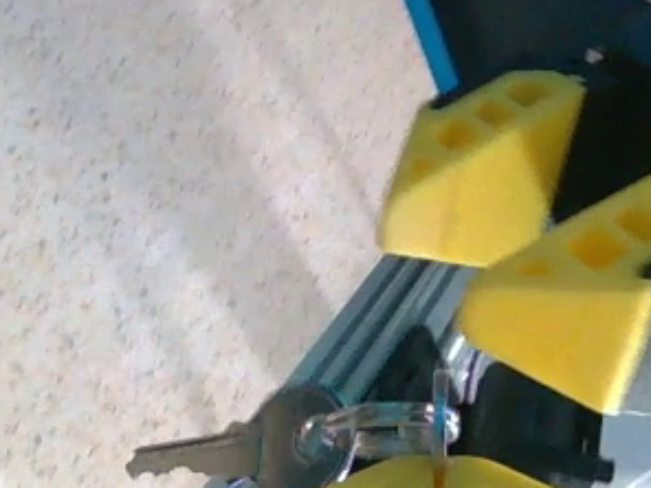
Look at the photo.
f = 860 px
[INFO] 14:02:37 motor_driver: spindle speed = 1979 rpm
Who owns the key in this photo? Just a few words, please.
Can't tell from the photo.
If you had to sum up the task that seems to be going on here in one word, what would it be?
Grasping
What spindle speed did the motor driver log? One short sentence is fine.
The logged spindle speed was 1979 rpm.
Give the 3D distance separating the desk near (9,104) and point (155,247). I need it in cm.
9.5
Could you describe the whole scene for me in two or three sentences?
A metal key on a ring is at the bottom of the view, close to yellow gripper parts and a grooved metal rail. Behind them is a pale, speckled surface with soft shadows across it. A dark area with a bright blue edge fills the top right corner.
